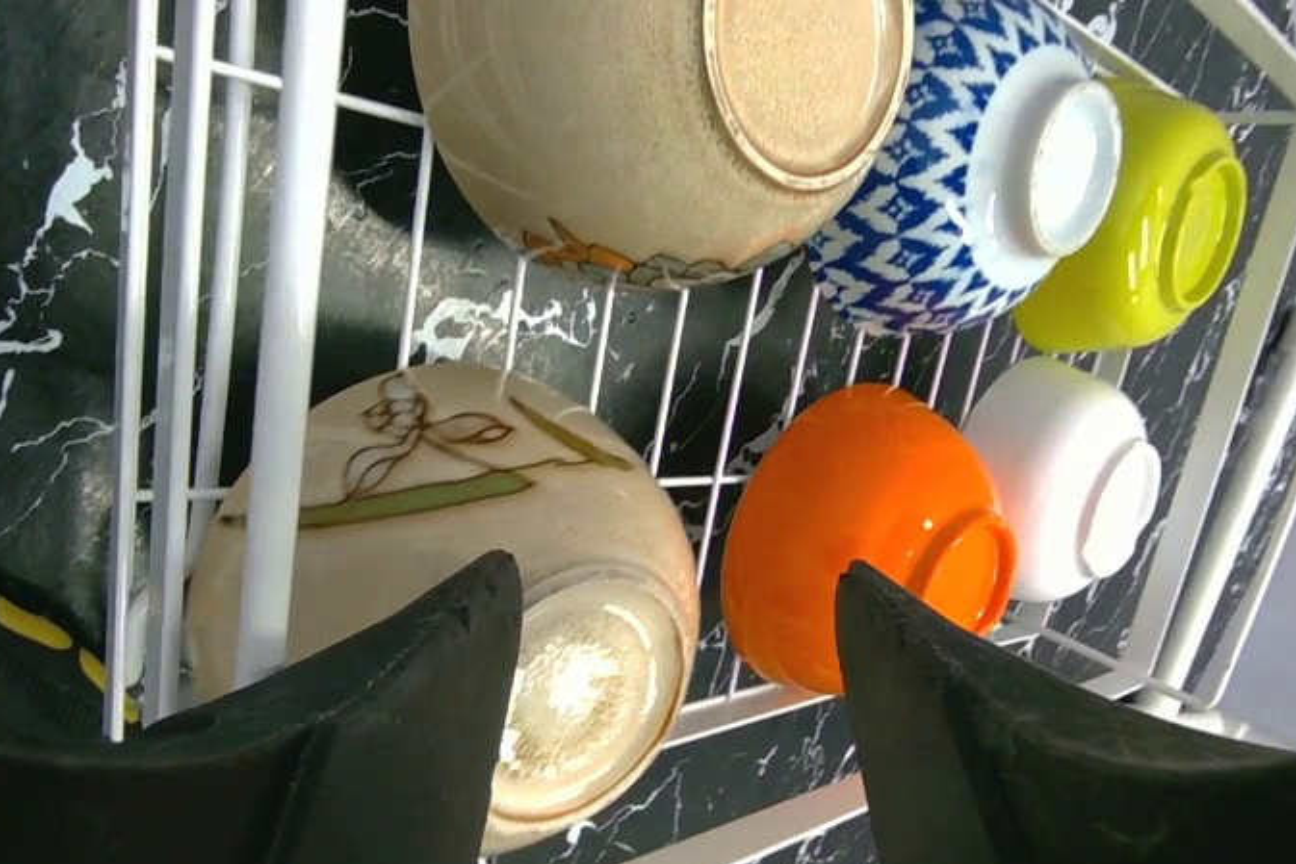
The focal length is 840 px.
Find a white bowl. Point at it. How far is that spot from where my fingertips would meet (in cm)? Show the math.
Where the fingertips would meet: pixel (673, 569), depth ≈ 14.9 cm
White bowl: pixel (1056, 428), depth ≈ 32.9 cm
Forward = object depth − fingertip depth = 32.9 − 14.9 = 18.0 cm
Right of the fingertips ≈ 14.9 cm
Down from the fingertips ≈ -3.4 cm
Total distance = √(forward² + right² + down²) = √(18.0² + 14.9² + (-3.4)²) = 23.6 cm
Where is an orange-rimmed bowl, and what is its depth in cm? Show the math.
Position in the image: (867, 489)
Edges: (722, 592), (990, 479)
Apparent size = √((990 − 722)² + (592 − 479)²) = 291 px
Actual size ≈ 9.9 cm
Distance = focal length × actual size ÷ apparent size = 840 × 9.9 ÷ 291 = 28.6 cm
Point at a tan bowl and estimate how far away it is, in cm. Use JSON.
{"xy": [657, 129], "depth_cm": 15.5}
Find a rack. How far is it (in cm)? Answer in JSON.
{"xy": [698, 857], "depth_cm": 22.1}
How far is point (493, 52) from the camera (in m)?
0.158
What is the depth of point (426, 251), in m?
0.234
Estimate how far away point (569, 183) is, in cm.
16.8
